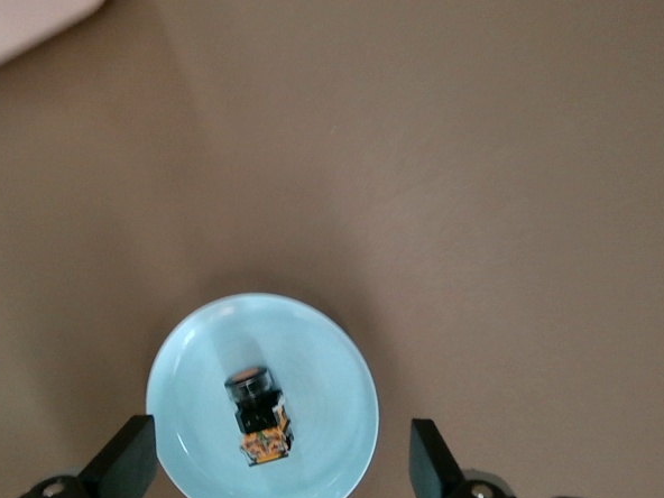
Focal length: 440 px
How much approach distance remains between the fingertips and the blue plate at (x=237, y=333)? 0.189 m.
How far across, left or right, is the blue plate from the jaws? Left: 0.051 m.
